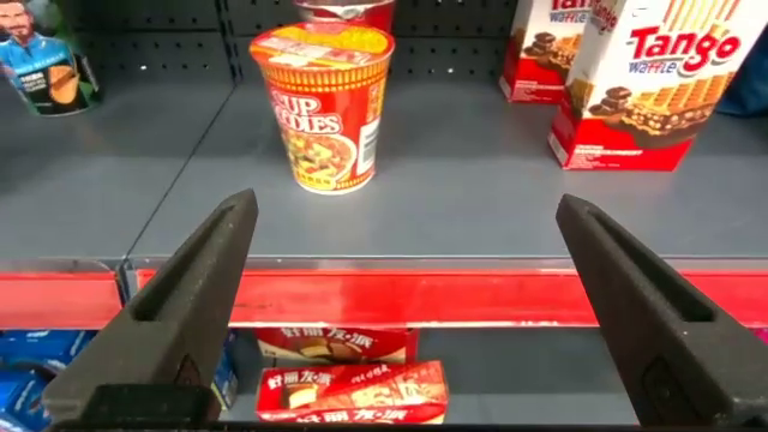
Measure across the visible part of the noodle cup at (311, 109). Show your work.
Real size ≈ 12.3 cm
Edges: (300, 184), (325, 23)
Size in pixels = √((325 − 300)² + (184 − 23)²) = 163 px
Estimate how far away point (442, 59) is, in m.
0.472
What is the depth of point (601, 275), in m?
0.100
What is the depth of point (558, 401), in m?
0.606
